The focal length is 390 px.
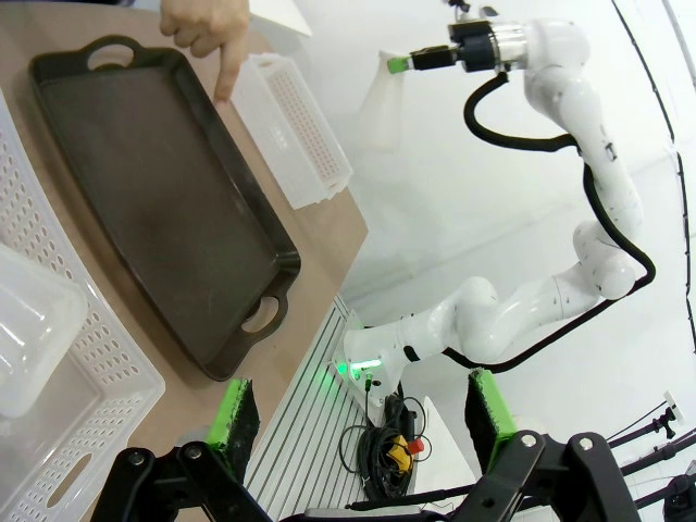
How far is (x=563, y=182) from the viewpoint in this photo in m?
1.36

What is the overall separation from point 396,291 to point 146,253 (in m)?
1.58

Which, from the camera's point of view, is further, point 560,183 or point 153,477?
point 560,183

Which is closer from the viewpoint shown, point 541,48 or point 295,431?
point 541,48

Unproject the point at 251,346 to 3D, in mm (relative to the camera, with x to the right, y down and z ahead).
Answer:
(-108, 91, 431)

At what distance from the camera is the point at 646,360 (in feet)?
4.66

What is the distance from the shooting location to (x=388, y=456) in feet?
3.24

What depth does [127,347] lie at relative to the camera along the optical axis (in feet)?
0.80

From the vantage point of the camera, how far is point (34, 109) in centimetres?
27.6

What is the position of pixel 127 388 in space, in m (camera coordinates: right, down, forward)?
(-0.167, 0.093, 0.259)

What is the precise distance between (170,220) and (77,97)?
0.18 meters

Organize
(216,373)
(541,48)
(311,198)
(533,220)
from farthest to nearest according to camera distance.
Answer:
(533,220)
(311,198)
(541,48)
(216,373)

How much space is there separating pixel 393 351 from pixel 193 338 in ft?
2.29

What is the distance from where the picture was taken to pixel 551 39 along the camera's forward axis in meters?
0.49

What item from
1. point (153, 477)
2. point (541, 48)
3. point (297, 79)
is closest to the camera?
point (153, 477)

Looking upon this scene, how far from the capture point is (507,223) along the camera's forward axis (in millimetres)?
1513

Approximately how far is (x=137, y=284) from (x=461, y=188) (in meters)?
1.38

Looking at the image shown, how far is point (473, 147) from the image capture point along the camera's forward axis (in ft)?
4.63

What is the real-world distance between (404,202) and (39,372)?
153.7 cm

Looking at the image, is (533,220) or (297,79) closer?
(297,79)

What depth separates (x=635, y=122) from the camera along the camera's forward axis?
1138 mm

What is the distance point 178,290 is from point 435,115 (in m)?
1.27

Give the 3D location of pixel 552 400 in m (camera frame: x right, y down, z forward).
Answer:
(0.974, 0.638, 1.621)
